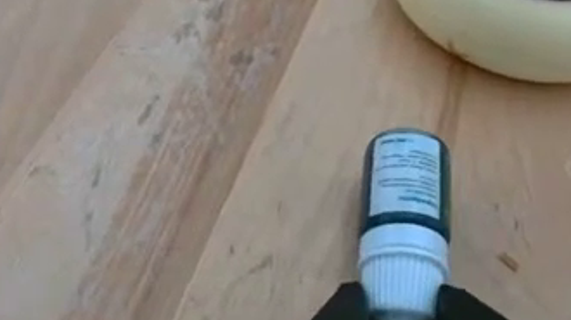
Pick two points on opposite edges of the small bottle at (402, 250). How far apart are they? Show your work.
Actual size ≈ 1.8 cm
Edge pixels: (360, 250), (447, 250)
Size in the image = 447 - 360 = 87 px
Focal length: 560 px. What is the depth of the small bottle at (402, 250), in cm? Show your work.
Depth = focal length · actual size / size in the image = 560 · 1.8 / 87 = 11.6 cm
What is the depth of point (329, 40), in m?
0.156
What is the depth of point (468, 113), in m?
0.147
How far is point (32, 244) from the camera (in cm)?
11.5
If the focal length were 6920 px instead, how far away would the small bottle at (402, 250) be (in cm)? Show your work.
Depth = focal length · actual size / size in the image = 6920 · 1.8 / 87 = 143.2 cm
